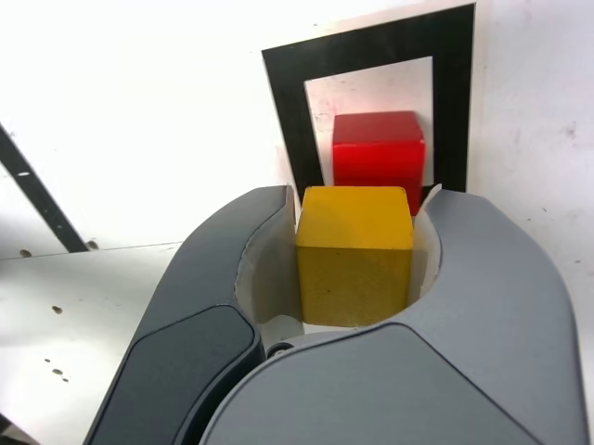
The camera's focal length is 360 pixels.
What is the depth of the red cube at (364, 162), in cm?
15.7
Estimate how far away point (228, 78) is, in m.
0.187
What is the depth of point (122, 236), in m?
0.263
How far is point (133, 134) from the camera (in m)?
0.213
